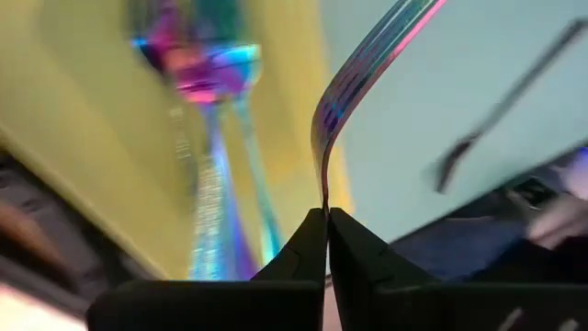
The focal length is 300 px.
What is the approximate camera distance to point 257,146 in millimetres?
231

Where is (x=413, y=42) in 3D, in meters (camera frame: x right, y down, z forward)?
(0.091, -0.098, 0.230)

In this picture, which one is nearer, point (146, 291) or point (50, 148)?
point (146, 291)

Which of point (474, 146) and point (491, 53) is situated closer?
point (491, 53)

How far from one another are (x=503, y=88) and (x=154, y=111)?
0.330 m

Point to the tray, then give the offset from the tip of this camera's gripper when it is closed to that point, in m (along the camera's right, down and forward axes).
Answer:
(83, 101), offset (-0.133, -0.057, 0.059)

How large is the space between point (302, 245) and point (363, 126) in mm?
205

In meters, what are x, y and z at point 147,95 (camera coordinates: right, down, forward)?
(-0.091, -0.045, 0.181)

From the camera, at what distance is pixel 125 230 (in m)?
0.228

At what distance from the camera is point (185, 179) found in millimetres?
226

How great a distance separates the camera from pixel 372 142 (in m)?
0.279

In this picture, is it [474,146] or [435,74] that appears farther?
[474,146]

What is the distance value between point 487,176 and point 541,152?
10.1 cm

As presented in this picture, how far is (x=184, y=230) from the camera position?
25.5 cm

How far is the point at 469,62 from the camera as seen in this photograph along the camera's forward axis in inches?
10.43

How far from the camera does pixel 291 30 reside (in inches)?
7.47

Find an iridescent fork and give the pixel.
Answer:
(368,63)

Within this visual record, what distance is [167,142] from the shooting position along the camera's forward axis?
8.02 inches

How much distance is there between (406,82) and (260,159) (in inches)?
5.48
